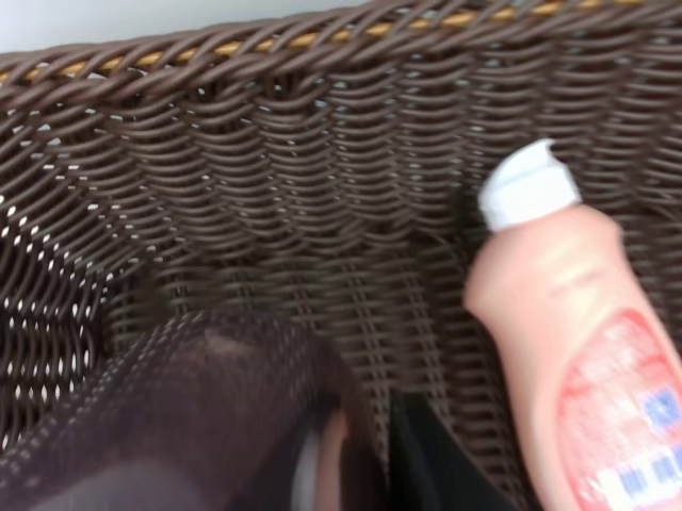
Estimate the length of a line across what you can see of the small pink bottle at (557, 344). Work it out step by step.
Physical size ≈ 4.7 cm
Opposite edges: (503, 365), (653, 309)
Size in the image = √((653 − 503)² + (365 − 309)²) = 160 px
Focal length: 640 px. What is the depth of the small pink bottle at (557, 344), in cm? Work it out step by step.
Depth = focal length × physical size / size in the image = 640 × 4.7 / 160 = 18.8 cm
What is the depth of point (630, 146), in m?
0.220
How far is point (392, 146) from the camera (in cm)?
20.9
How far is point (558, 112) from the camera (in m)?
0.202
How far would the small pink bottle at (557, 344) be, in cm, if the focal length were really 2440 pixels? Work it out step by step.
Depth = focal length × physical size / size in the image = 2440 × 4.7 / 160 = 71.7 cm
